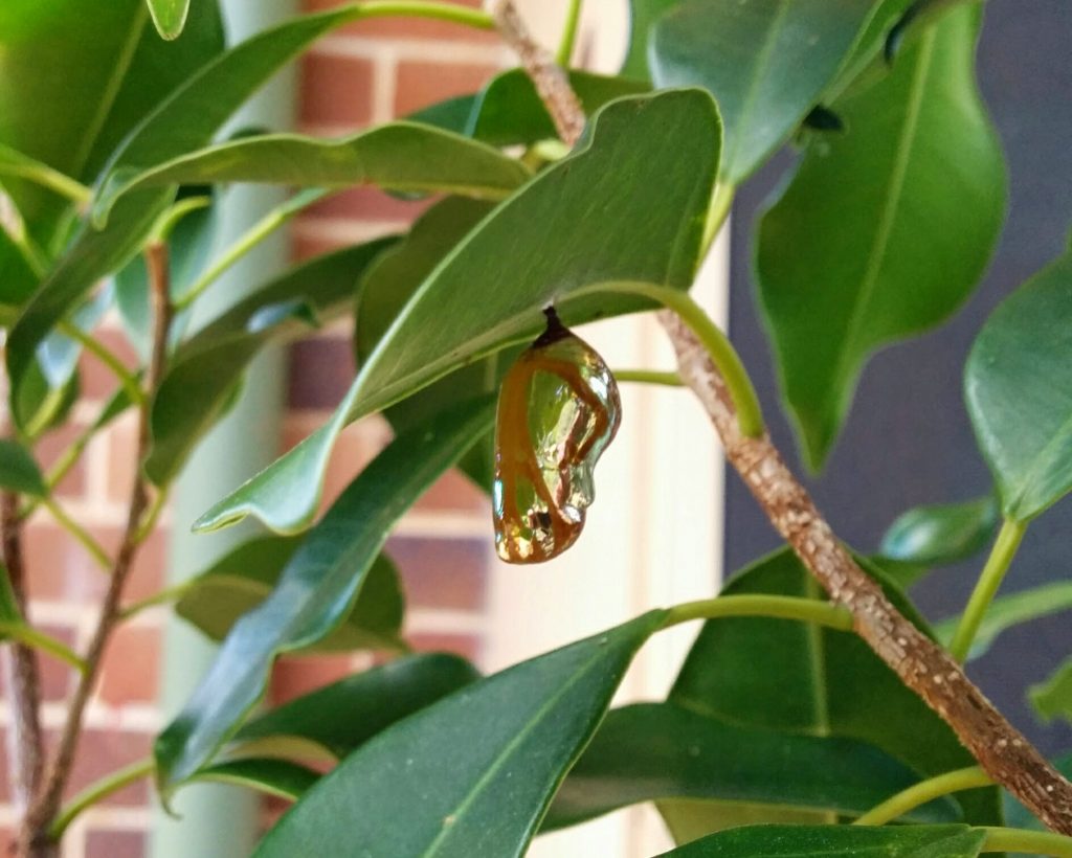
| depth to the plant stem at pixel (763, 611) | 15.6 cm |
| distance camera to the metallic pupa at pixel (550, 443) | 13.5 cm |
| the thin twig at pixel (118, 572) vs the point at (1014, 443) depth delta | 6.5 cm |
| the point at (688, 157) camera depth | 13.3 cm |
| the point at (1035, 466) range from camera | 15.3 cm |
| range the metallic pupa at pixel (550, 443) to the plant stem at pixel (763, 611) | 3.4 cm |
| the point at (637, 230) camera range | 13.5 cm |
